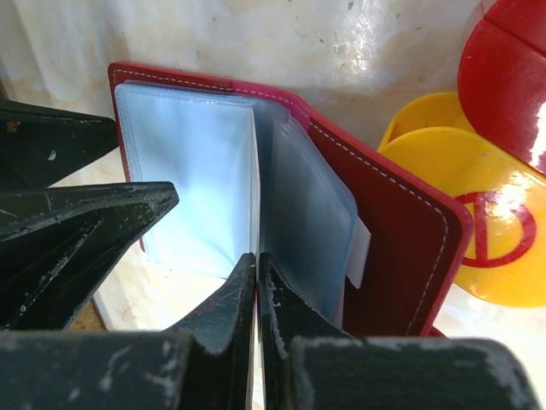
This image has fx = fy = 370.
Estimate the distance between the camera and pixel column 173, row 101.
(a) 23.6 cm
(b) 14.3 cm
(b)
how far is pixel column 209, row 150 from pixel column 338, row 211 in real life
(a) 3.8 cm
(b) 13.4 cm
(c) 7.1 cm
(d) 25.2 cm
(c)
Measured from the camera, is pixel column 183, row 101 farther than pixel column 338, row 211?
(a) No
(b) Yes
(b)
In terms of distance from the camera, does pixel column 379, row 234 exceed pixel column 209, row 150?
(a) No
(b) Yes
(a)
Is the separation between pixel column 456, row 303 and the camera under 12 cm?
(a) Yes
(b) No
(b)
What's the distance from my viewpoint to pixel column 434, row 254?
(a) 8.3 cm
(b) 17.5 cm
(a)
